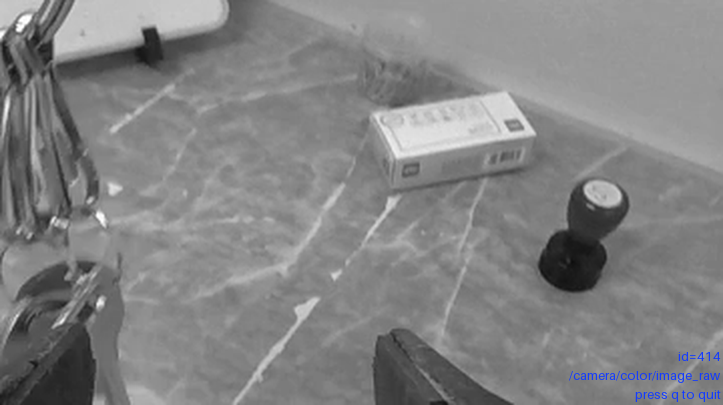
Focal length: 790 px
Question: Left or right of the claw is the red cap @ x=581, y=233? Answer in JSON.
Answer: {"value": "right"}

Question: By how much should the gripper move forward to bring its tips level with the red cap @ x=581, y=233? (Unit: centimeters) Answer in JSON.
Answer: {"value_cm": 24.4}

